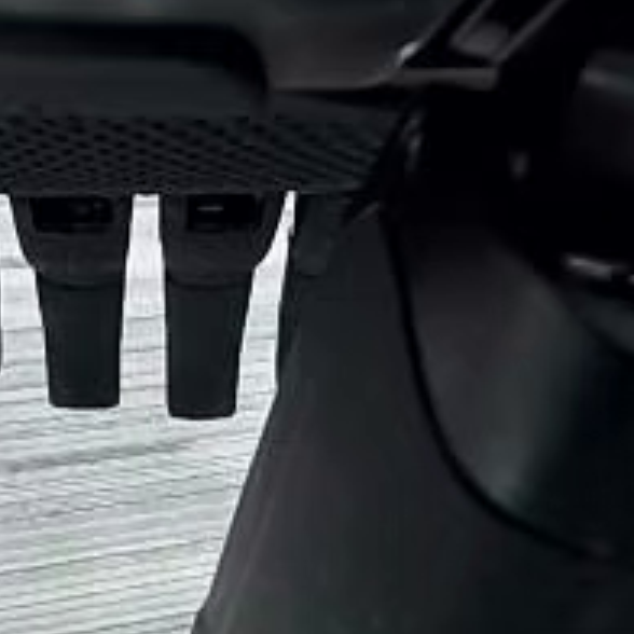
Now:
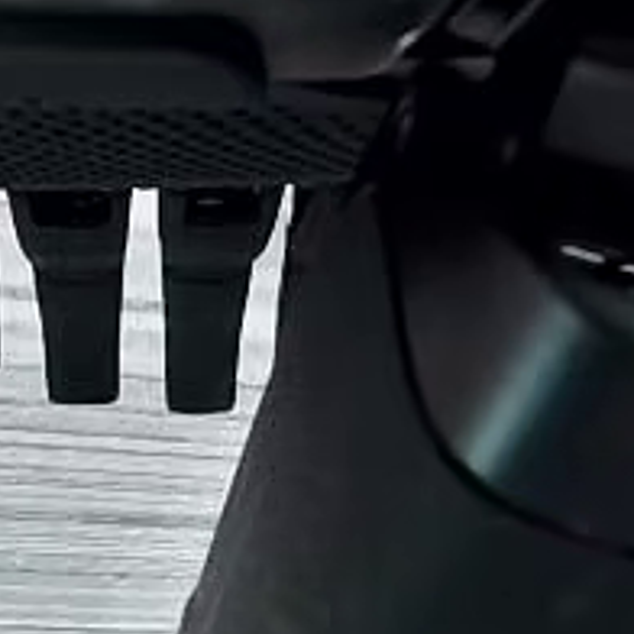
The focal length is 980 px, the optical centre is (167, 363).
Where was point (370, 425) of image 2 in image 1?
on the gripper
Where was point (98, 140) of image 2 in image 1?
on the gripper
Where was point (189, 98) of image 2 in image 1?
on the gripper
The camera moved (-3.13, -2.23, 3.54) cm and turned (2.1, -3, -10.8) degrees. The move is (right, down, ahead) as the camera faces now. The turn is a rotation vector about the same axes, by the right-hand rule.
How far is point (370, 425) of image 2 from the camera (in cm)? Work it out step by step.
In image 1: it moves with the camera, so can't triangulate
Estimated depth ≈ 5.9 cm
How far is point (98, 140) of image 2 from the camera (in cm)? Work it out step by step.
In image 1: it moves with the camera, so can't triangulate
Estimated depth ≈ 8.0 cm
